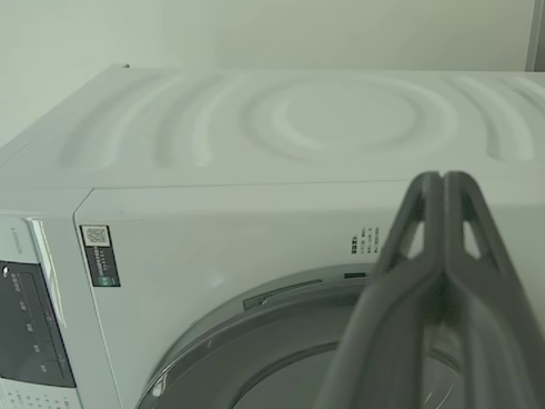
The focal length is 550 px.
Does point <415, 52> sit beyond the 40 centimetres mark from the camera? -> yes
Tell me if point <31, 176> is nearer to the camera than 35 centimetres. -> no
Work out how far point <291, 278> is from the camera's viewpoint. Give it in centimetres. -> 52.3 centimetres
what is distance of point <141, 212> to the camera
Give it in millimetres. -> 541 millimetres
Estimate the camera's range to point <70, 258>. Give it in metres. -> 0.591 metres
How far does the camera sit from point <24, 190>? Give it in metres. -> 0.608 metres
